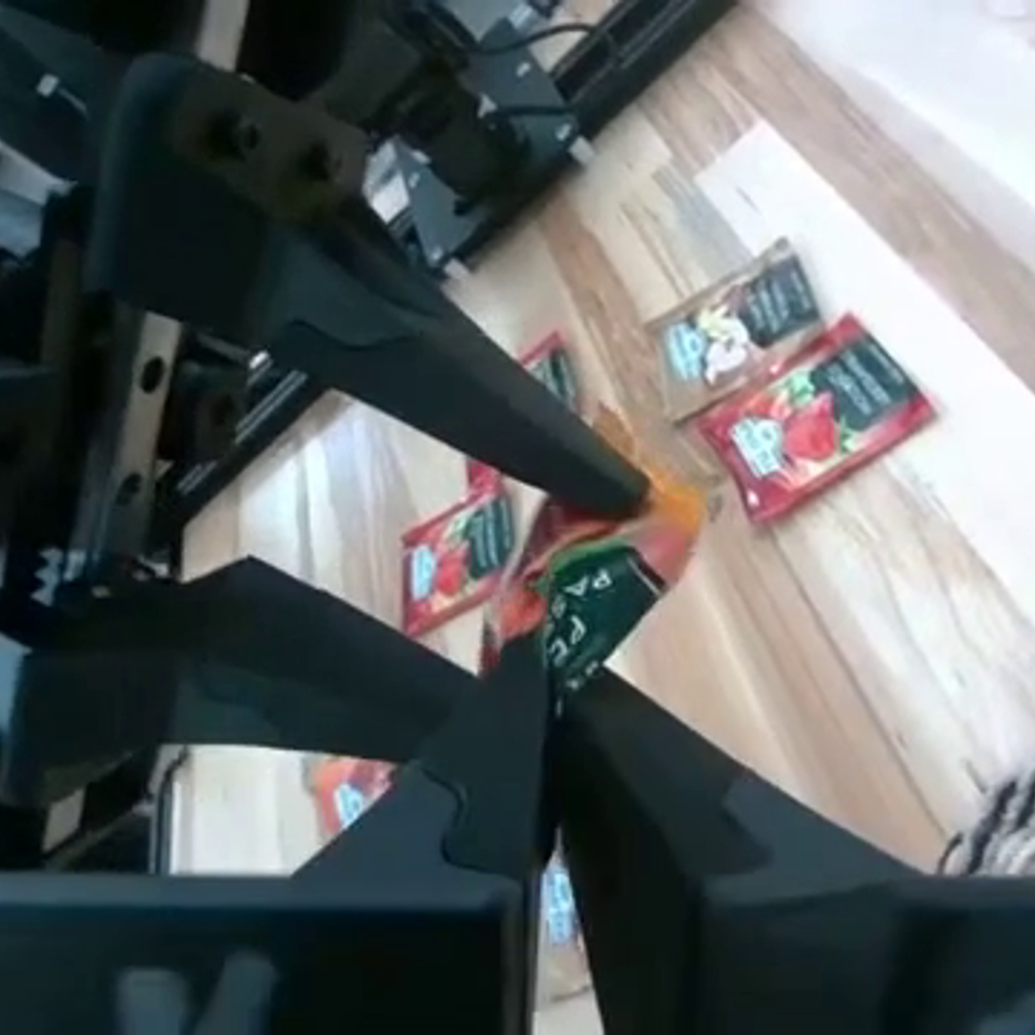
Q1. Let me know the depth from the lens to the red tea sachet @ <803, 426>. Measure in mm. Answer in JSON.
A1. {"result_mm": 365}

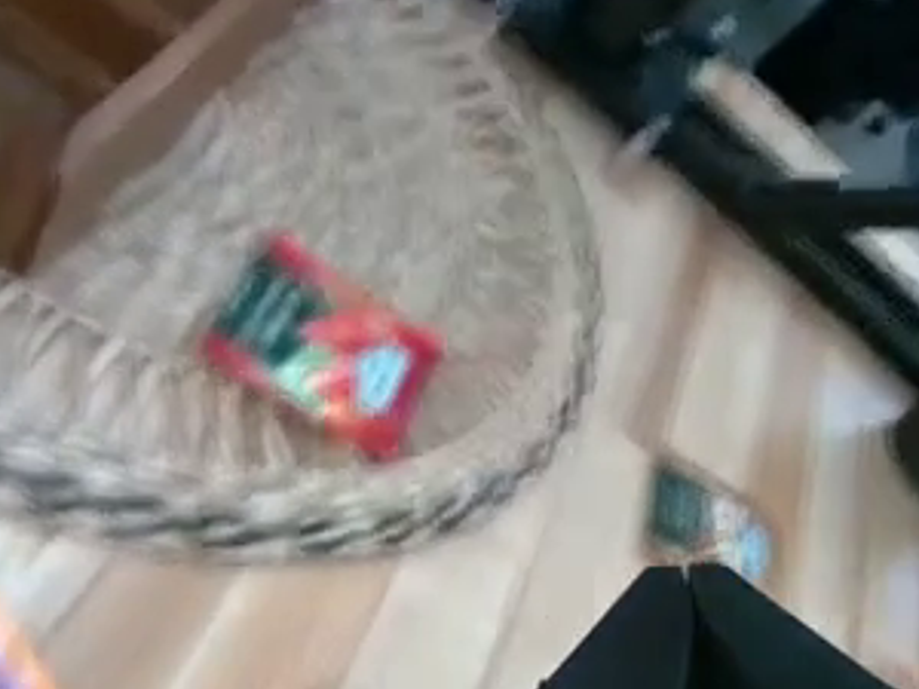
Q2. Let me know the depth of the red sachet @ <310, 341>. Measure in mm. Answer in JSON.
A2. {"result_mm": 353}

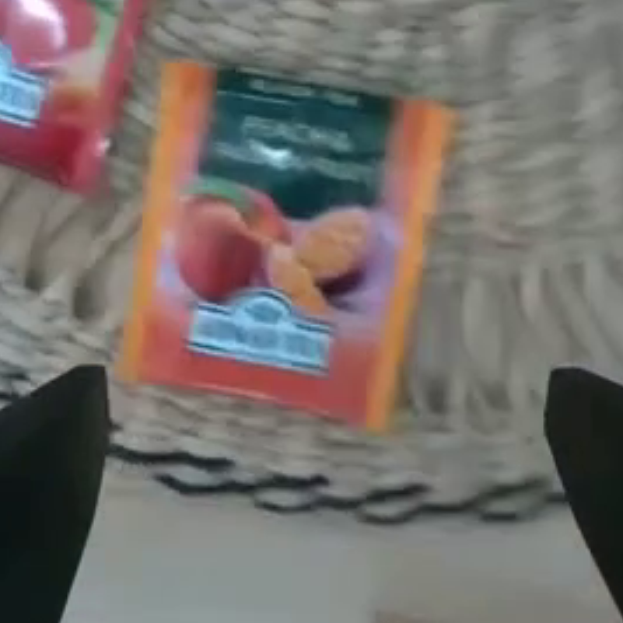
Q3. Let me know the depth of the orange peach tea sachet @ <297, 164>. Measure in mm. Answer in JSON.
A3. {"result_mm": 171}

